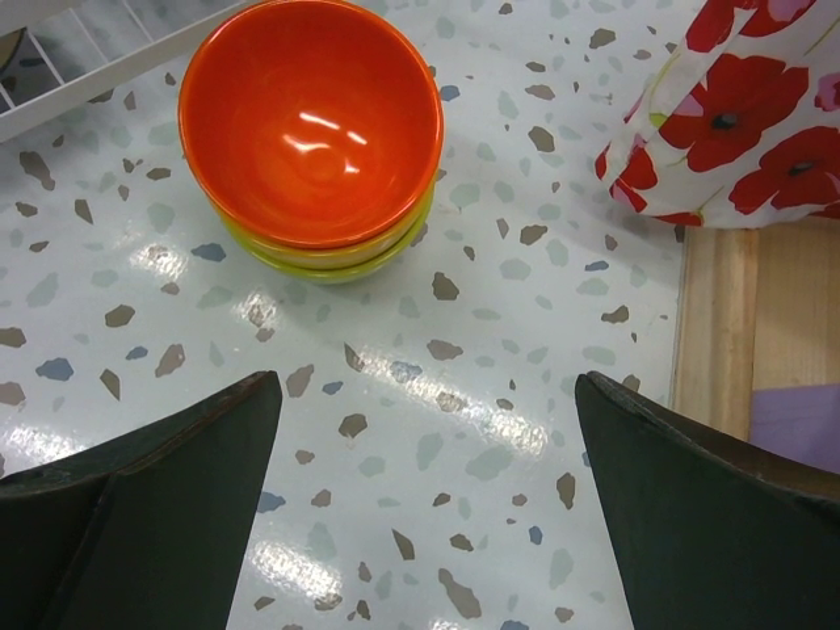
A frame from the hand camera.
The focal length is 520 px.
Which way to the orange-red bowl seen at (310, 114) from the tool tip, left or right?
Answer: left
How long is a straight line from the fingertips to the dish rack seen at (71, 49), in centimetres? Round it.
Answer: roughly 35cm
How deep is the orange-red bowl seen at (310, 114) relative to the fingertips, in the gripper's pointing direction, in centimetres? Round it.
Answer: roughly 15cm
